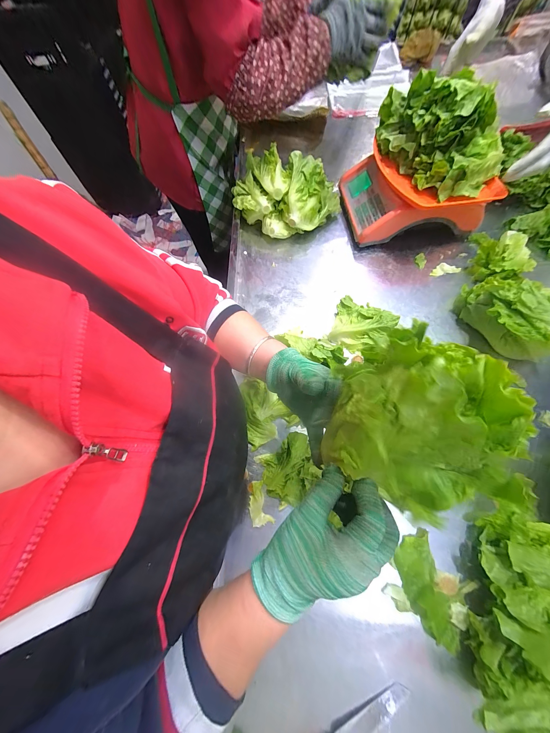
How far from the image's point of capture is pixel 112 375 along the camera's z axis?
0.173m

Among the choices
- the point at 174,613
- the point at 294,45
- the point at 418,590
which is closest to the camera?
the point at 174,613

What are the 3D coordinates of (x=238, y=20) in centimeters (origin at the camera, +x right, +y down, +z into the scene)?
(-6.7, -62.9, 44.9)

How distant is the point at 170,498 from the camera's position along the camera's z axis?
20.6 centimetres

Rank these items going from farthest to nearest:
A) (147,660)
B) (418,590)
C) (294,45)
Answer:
1. (294,45)
2. (418,590)
3. (147,660)

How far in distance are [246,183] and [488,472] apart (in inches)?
29.78

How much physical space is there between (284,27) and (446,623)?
132.1 cm

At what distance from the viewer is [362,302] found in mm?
591

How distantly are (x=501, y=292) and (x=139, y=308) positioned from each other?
1.903 feet

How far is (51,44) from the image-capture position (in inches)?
46.48

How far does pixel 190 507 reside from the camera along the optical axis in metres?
0.214

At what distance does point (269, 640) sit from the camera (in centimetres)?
19.8

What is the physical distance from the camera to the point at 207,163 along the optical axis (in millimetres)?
737

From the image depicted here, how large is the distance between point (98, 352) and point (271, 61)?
0.716 m

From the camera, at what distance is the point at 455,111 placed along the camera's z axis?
45.2cm

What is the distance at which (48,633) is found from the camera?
137mm

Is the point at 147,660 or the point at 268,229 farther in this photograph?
the point at 268,229

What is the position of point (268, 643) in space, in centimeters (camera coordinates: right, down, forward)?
(-0.6, 22.3, 19.9)

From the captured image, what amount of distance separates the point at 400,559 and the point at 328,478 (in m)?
0.288

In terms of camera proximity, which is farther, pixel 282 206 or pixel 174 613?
pixel 282 206

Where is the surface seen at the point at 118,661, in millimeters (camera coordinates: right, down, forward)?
(-96, 182, 152)

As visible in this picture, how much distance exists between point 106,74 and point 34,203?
197.6 centimetres

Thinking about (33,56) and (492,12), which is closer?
(492,12)
